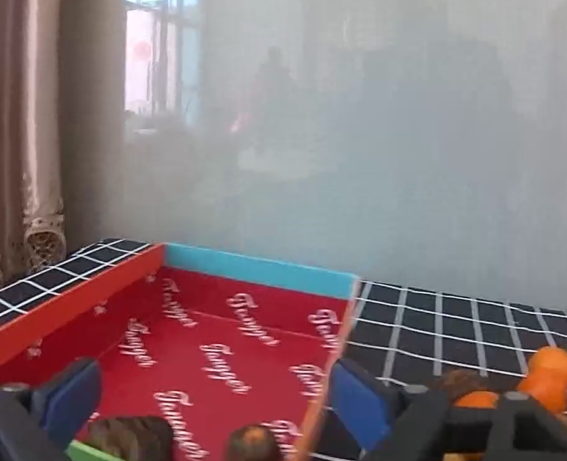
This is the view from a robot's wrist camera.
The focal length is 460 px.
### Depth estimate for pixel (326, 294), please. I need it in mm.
357

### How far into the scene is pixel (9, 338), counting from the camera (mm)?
216

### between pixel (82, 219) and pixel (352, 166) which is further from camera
pixel (82, 219)

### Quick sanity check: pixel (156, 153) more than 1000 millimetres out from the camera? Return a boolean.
false

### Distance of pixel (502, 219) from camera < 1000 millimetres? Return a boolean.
true

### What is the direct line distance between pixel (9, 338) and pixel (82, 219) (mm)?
476

